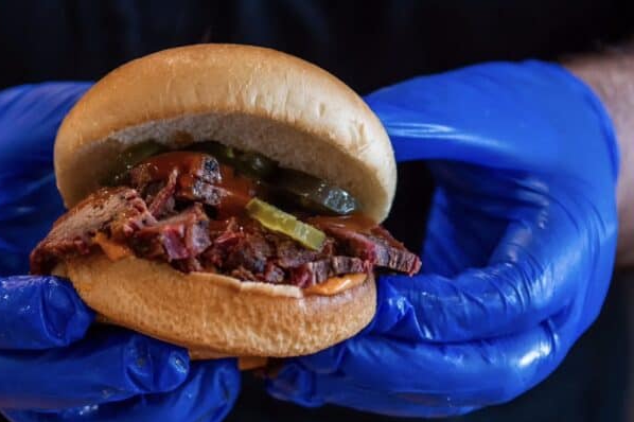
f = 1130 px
Input: What is the depth value of the green pickle slice at pixel (x=314, y=193)?
Output: About 0.377 m
Input: In terms of depth, which comes first from the camera: the surface at (x=151, y=17) or the bottom bun at pixel (x=219, y=308)?
Output: The bottom bun at pixel (x=219, y=308)
Input: Is the brisket sandwich at pixel (x=225, y=204) more distant from the camera than 0.2 m? Answer yes or no.
Output: Yes
Input: Range to the golden brown bun crust at pixel (x=229, y=118)?
Output: About 0.359 m
Input: Which is closer to where the photo was taken from, the surface at (x=243, y=7) or the surface at (x=216, y=377)?
Output: The surface at (x=216, y=377)
